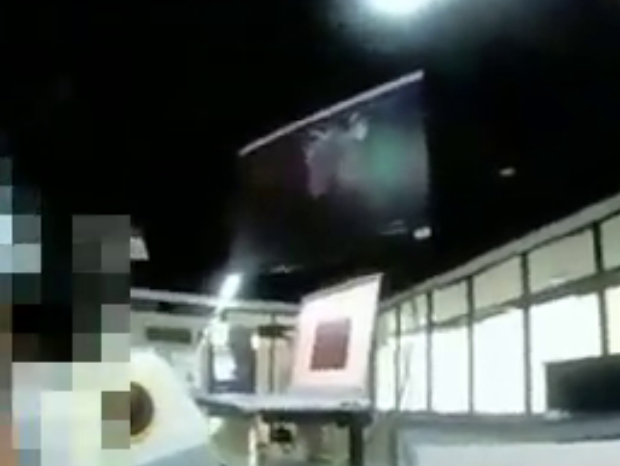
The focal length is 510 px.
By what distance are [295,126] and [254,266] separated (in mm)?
347

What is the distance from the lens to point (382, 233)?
0.946 metres

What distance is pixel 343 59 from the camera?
2.632 meters

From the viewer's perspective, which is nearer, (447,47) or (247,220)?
(247,220)

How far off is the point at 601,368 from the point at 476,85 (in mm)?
2087

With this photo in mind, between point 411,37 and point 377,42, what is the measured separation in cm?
17.6

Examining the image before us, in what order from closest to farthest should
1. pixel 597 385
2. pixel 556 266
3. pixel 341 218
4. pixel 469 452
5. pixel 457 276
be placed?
pixel 469 452, pixel 341 218, pixel 597 385, pixel 556 266, pixel 457 276

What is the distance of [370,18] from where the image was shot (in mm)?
2374

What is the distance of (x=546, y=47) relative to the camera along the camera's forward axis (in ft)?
7.782

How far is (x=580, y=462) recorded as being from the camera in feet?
1.435

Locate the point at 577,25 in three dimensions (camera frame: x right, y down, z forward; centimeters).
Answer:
(130.9, -110.4, 218.9)

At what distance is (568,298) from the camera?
370.9 centimetres

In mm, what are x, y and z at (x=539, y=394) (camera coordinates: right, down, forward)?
(1879, 1345, 3766)

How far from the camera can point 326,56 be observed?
2.637 metres

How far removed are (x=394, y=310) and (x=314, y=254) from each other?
4.608 meters

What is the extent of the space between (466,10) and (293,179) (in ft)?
5.452

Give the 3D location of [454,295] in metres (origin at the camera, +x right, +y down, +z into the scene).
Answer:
(1.483, 0.645, 5.061)

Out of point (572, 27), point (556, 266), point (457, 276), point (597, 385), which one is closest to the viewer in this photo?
point (572, 27)

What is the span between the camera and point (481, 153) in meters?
3.284

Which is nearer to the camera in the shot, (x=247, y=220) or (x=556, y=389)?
(x=247, y=220)

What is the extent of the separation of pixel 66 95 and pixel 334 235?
8.677 feet

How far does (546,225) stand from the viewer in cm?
401.7

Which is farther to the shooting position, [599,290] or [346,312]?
[599,290]
